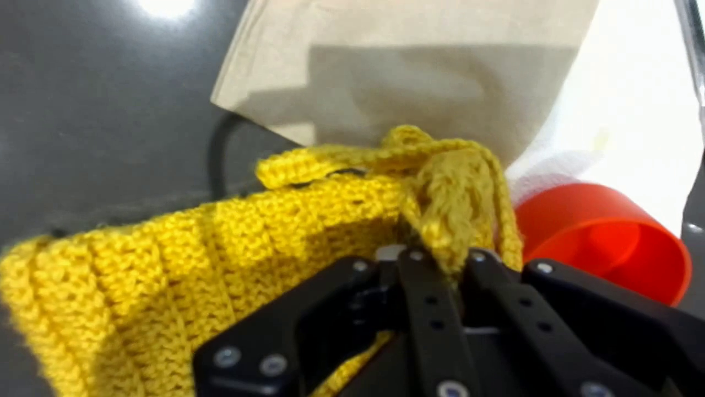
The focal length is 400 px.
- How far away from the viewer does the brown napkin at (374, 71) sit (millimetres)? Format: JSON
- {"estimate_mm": 189}
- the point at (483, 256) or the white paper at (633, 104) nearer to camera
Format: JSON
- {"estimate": "point at (483, 256)"}
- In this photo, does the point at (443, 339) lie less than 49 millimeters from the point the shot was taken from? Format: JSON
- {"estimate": false}
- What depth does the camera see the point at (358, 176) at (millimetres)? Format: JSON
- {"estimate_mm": 170}
